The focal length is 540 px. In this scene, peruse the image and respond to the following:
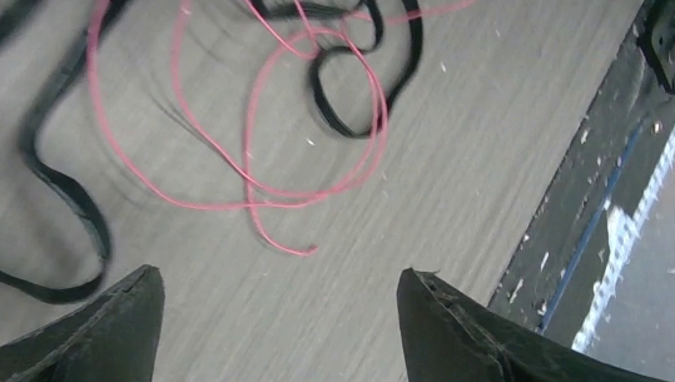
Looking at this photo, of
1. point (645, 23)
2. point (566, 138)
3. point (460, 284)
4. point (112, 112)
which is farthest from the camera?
point (645, 23)

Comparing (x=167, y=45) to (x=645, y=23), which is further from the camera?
(x=645, y=23)

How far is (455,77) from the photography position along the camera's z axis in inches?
12.10

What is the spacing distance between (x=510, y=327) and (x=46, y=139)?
0.163 metres

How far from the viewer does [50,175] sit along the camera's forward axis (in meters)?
0.174

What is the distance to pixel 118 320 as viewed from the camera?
102mm

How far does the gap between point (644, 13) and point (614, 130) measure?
0.300ft

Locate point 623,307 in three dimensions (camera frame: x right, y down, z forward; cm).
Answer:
(23.2, 9.6, 45.5)

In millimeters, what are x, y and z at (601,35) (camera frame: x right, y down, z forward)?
(182, -107, 392)

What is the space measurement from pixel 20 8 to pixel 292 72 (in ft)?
0.360

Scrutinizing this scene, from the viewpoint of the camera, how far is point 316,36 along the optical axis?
24.8 cm

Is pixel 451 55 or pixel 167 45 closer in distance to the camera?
pixel 167 45

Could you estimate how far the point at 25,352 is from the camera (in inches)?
3.19

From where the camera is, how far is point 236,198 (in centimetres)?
23.2

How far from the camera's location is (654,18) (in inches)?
16.66

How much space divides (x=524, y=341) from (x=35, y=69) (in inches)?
6.85

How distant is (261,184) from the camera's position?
0.783ft

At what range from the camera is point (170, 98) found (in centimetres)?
21.0

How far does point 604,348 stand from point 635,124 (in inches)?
7.05

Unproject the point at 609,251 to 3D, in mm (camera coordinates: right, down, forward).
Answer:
(208, 47, 430)

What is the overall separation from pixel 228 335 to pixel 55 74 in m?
0.128

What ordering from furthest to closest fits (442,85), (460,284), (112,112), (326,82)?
(460,284), (442,85), (326,82), (112,112)
